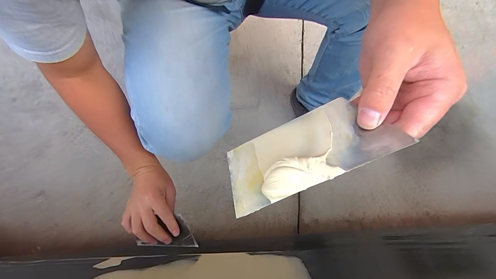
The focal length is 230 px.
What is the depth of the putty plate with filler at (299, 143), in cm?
19.4
